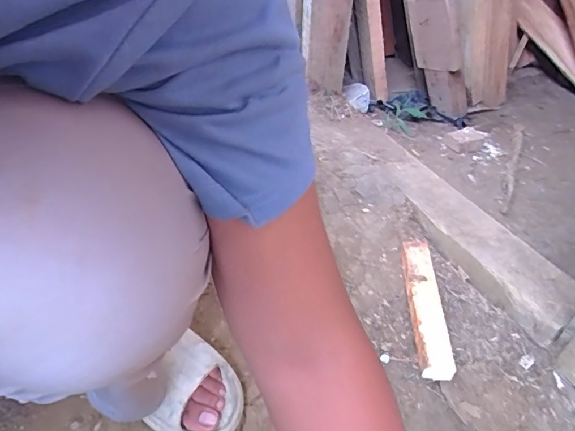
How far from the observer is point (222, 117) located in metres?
0.205

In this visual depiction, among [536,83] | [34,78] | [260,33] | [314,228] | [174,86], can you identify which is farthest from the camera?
[536,83]

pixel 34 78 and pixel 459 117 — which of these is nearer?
pixel 34 78

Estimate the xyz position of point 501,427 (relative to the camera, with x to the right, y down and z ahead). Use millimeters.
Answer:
(291, 288, 560)

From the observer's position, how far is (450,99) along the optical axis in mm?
1358

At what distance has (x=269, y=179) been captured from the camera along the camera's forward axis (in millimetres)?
236

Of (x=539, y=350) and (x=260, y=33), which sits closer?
(x=260, y=33)

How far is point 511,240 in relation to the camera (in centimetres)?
78.2

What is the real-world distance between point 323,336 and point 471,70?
145.7 cm

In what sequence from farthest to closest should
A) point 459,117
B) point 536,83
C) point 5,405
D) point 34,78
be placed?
point 536,83 > point 459,117 > point 5,405 > point 34,78

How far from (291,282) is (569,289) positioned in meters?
0.621

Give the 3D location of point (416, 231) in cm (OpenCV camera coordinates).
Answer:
(27.0, 3.2, 86.1)

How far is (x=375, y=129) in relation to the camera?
3.847 feet

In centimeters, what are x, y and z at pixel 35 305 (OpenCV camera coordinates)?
(-9.3, 3.3, 15.5)

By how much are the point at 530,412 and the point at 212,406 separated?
1.449 ft

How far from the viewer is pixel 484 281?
29.06 inches

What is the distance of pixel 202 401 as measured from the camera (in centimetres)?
53.8

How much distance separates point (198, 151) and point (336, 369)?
0.187 m

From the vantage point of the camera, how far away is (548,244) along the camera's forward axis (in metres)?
0.941

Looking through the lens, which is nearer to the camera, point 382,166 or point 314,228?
point 314,228

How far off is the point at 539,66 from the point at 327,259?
2.063 metres

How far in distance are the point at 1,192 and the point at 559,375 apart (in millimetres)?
735

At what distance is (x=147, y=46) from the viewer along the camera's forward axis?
166 millimetres
